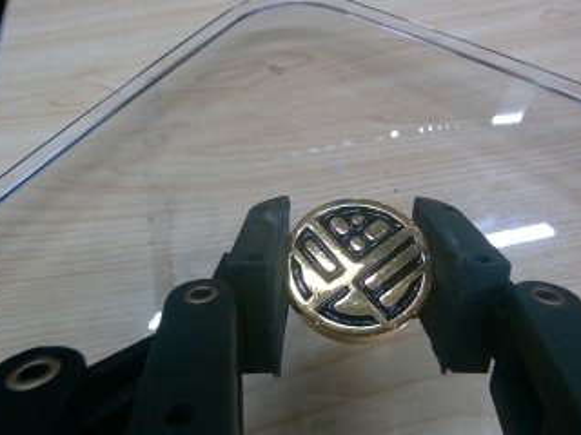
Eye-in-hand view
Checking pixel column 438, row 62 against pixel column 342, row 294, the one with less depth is pixel column 342, row 294.
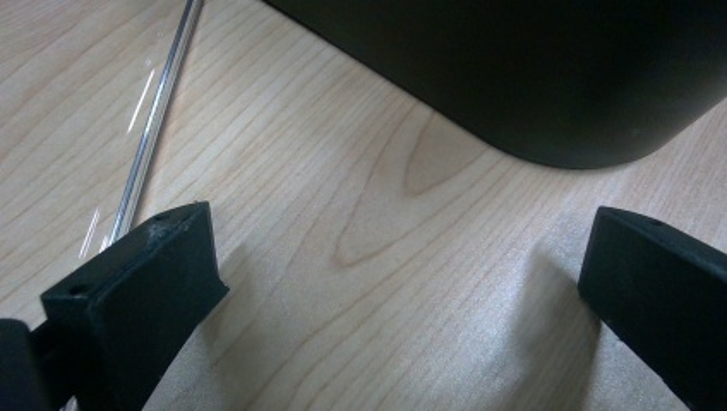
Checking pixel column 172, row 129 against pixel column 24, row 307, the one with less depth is pixel column 24, row 307.
